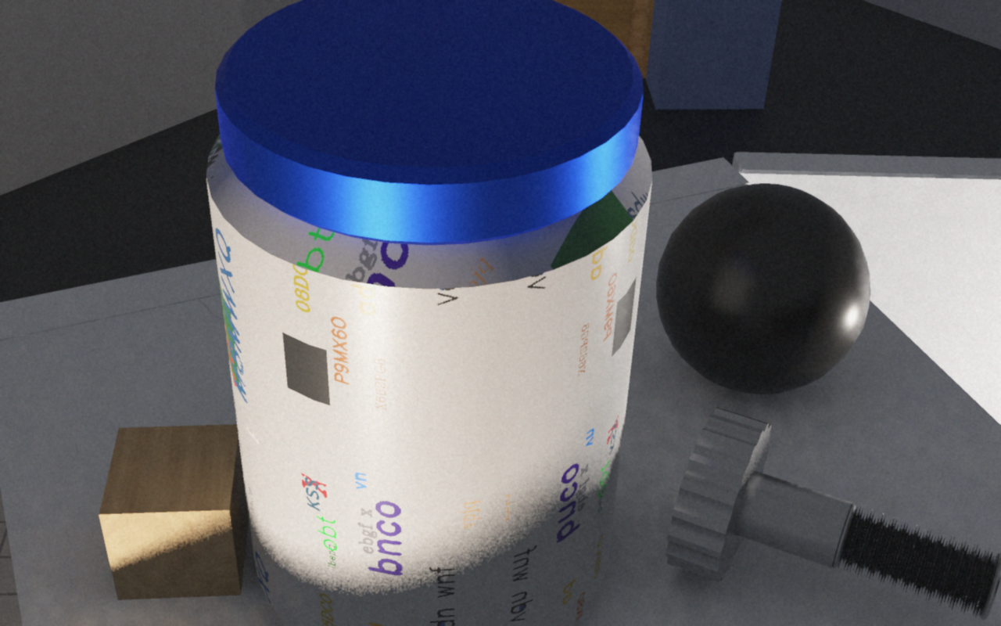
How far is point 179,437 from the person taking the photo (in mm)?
303

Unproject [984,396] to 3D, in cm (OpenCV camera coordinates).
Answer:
(19.3, 3.3, 52.2)

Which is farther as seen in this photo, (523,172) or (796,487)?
(796,487)

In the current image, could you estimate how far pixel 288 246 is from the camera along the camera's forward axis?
222 millimetres

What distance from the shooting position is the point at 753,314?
32.9 cm

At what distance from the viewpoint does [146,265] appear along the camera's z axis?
2789mm

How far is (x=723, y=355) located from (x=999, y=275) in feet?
0.649

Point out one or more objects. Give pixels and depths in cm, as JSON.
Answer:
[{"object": "bolt", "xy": [805, 523], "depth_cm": 29.2}, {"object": "cube", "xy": [176, 512], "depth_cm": 28.4}]

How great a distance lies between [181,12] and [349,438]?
3072 mm

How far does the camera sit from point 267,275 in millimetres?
227

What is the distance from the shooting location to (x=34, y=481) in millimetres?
329

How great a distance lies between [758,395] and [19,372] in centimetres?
20.4

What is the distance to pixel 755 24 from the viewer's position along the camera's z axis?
3.268 m

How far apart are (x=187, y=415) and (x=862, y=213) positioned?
0.829 feet

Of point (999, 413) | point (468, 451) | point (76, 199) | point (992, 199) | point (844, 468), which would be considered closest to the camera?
point (468, 451)

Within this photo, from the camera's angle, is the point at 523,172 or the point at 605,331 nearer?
the point at 523,172

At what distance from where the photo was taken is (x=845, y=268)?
0.333 metres

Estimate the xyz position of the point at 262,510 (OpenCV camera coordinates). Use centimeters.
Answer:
(-5.0, 4.1, 27.3)
